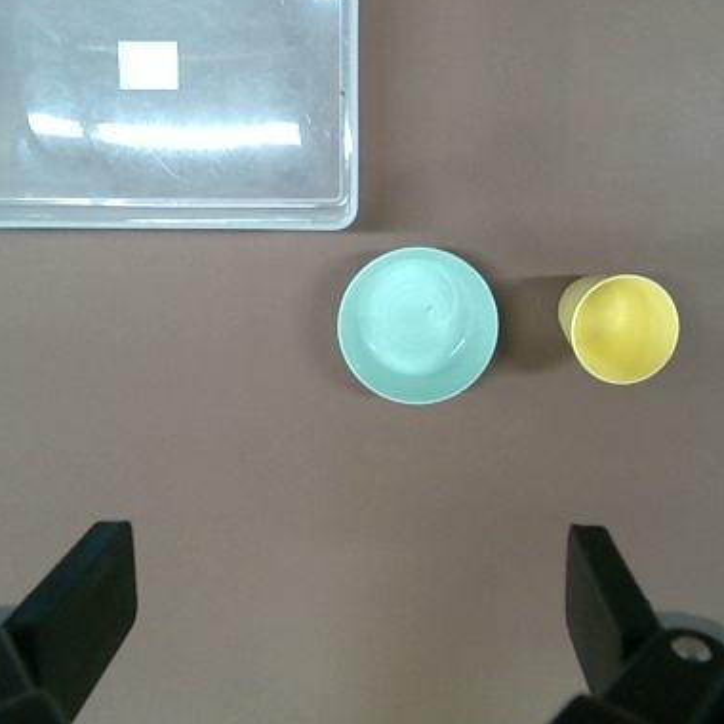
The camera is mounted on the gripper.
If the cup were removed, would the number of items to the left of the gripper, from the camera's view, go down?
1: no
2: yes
1
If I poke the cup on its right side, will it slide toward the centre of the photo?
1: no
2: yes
2
